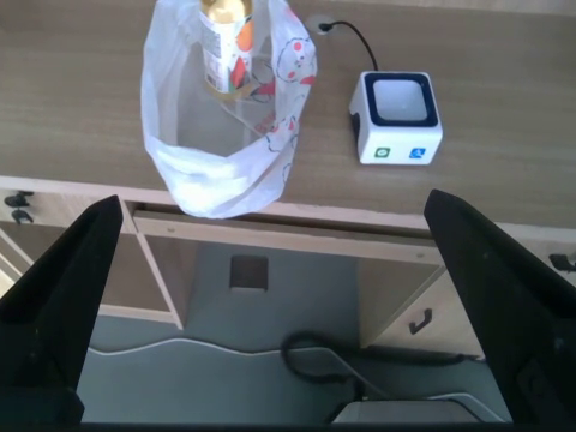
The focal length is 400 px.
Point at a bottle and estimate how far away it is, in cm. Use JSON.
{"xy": [233, 73], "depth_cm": 54.9}
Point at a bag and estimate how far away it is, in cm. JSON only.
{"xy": [220, 144], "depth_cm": 53.3}
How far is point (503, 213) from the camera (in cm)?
48.5
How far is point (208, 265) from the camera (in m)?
1.24
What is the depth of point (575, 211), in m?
0.49
